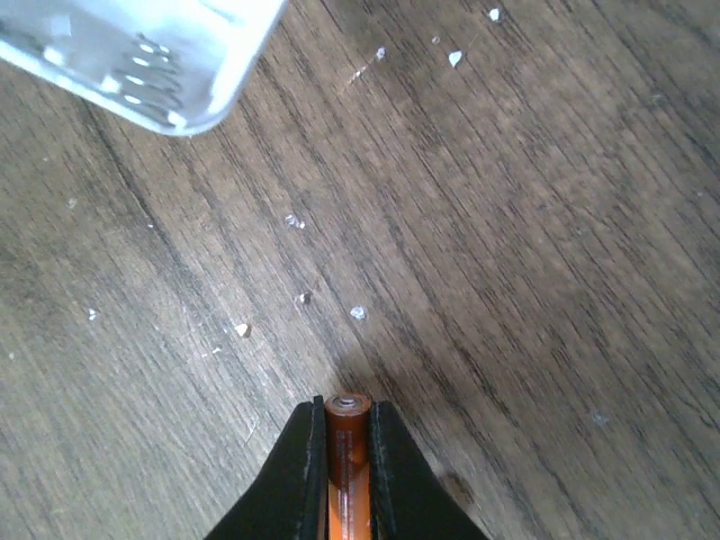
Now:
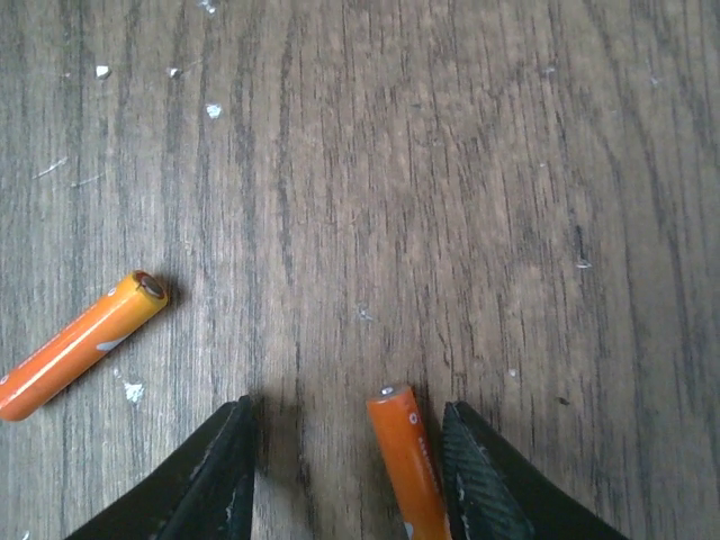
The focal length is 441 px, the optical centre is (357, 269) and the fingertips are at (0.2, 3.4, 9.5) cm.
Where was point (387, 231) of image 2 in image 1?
[580, 335]
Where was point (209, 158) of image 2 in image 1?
[379, 355]
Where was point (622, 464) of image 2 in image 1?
out of view
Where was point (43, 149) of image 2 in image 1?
[235, 419]
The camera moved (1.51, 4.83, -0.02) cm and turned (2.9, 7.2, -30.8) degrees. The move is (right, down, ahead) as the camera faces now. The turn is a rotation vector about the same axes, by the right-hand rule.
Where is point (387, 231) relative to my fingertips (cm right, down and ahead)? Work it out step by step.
In image 1: (580, 335)
Lens distortion: small
Corrected for the turn = (580, 335) rotated by (-2.9, -7.2, 30.8) degrees = (452, 441)
Disparity in y = 441 - 231 = 210 px
Pixels from centre = 441 - 269 = 172 px
Depth = (focal length · move down - pixels from centre · move ahead) / disparity = (441 · 4.83 - 172 · (-0.02)) / 210 = (2130.03 - (-3.44)) / 210 = 2133.47 / 210 = 10.2 cm
Right of the camera = (x - centre x) · depth / focal length = (387 - 357) · 10.2 / 441 = 0.7 cm
Down from the camera = (y - centre y) · depth / focal length = (231 - 269) · 10.2 / 441 = -0.9 cm
From the fingertips = (right, down, depth) - fingertips = (0.7, -0.9, 10.2) - (0.2, 3.4, 9.5) = (0.5, -4.3, 0.7) cm
Between the fingers? no
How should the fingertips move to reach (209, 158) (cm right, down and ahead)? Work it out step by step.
In image 1: (379, 355)
Lens distortion: small
Corrected for the turn = (379, 355) rotated by (-2.9, -7.2, 30.8) degrees = (272, 363)
Disparity in y = 363 - 158 = 205 px
Pixels from centre = 363 - 269 = 94 px
Depth = (focal length · move down - pixels from centre · move ahead) / disparity = (441 · 4.83 - 94 · (-0.02)) / 205 = (2130.03 - (-1.88)) / 205 = 2131.91 / 205 = 10.4 cm
Right of the camera = (x - centre x) · depth / focal length = (209 - 357) · 10.4 / 441 = -3.5 cm
Down from the camera = (y - centre y) · depth / focal length = (158 - 269) · 10.4 / 441 = -2.6 cm
From the fingertips = (right, down, depth) - fingertips = (-3.5, -2.6, 10.4) - (0.2, 3.4, 9.5) = (-3.7, -6.0, 0.9) cm
Between the fingers? no
